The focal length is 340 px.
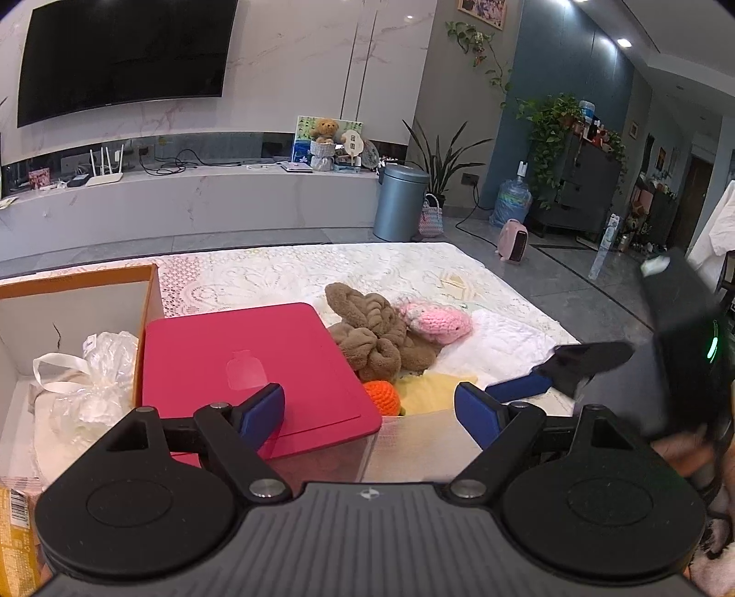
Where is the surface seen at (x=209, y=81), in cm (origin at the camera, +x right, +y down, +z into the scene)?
(-77.2, -109.4, 126.0)

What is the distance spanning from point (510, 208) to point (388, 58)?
4.674 feet

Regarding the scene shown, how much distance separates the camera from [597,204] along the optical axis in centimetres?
275.4

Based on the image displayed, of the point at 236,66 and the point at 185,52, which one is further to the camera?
the point at 236,66

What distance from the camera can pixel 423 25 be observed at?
1.560 metres

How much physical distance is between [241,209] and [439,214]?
1.127m

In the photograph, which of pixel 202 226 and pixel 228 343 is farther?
pixel 202 226

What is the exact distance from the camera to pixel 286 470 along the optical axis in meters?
0.143

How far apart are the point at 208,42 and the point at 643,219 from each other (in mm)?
5024

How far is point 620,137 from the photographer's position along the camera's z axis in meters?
2.743

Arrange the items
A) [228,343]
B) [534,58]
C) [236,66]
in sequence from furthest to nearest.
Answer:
[534,58], [236,66], [228,343]

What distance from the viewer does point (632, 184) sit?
3.280 meters

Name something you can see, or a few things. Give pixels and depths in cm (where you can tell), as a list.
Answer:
- lace-patterned white cloth (285, 271)
- orange-edged cardboard box (78, 294): 22.8 cm
- red box lid (247, 368): 18.0 cm

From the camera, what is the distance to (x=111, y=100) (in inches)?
42.05

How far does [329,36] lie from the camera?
1.431 meters

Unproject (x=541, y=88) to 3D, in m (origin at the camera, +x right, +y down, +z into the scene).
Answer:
(1.406, -1.781, 2.117)

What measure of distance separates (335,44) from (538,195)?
1.982m

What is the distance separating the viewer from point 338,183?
172.0 centimetres
